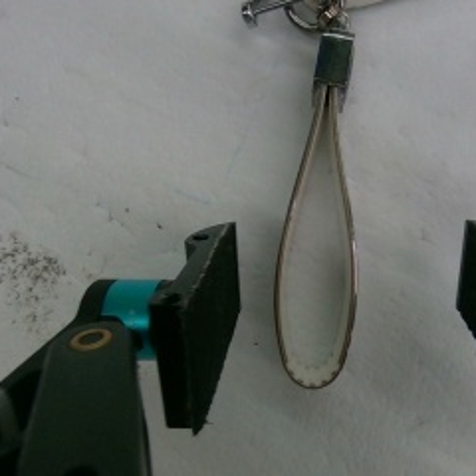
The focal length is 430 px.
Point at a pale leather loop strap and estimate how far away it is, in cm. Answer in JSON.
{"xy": [312, 375], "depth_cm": 11.6}
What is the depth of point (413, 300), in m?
0.120
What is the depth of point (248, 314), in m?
0.119
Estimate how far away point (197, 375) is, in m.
0.069
